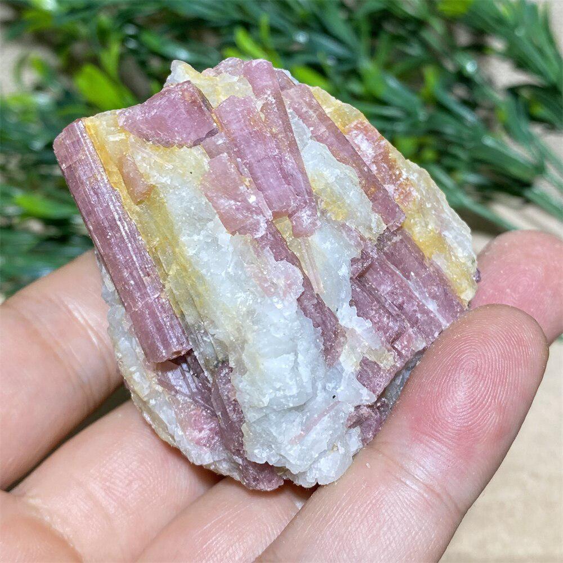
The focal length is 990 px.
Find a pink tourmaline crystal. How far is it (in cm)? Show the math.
Location: (264, 268)
Opposite edges: (173, 65), (358, 447)
Apparent size = √((358 − 173)² + (447 − 65)²) = 424 px
Physical size ≈ 5.9 cm
Depth = focal length × physical size ÷ apparent size = 990 × 5.9 ÷ 424 = 13.8 cm
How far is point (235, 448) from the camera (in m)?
0.138
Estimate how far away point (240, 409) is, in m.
0.135
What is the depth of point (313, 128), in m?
0.144
